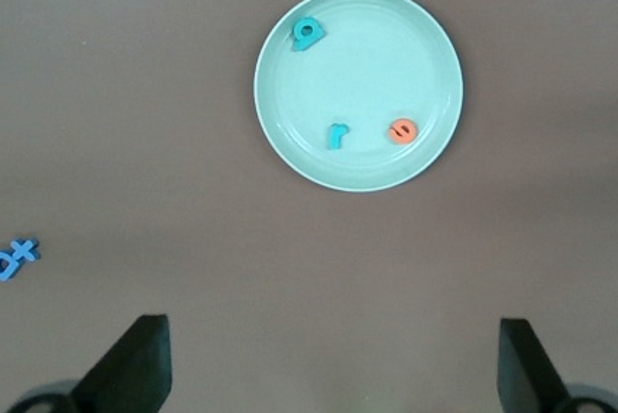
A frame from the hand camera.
Input: If the hand keeps moving straight where it points, how far until the fingertips are level with the green plate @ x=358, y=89? (Unit: cm) Roughly is fine. Number only.
Output: 40
